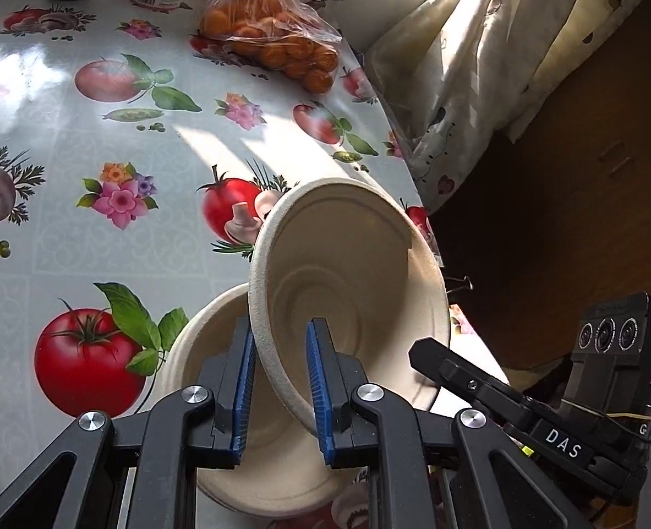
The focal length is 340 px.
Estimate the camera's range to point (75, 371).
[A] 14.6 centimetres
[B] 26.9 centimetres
[A]
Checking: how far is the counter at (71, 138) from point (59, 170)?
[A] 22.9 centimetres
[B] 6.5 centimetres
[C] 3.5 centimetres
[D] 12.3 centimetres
[C]
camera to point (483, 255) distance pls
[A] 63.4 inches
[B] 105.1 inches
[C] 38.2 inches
[C]
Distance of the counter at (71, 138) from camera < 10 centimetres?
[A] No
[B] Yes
[A]
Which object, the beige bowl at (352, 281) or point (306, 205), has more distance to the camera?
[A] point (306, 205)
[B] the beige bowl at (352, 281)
[B]
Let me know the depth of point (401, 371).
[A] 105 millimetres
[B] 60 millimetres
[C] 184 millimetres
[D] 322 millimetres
[C]
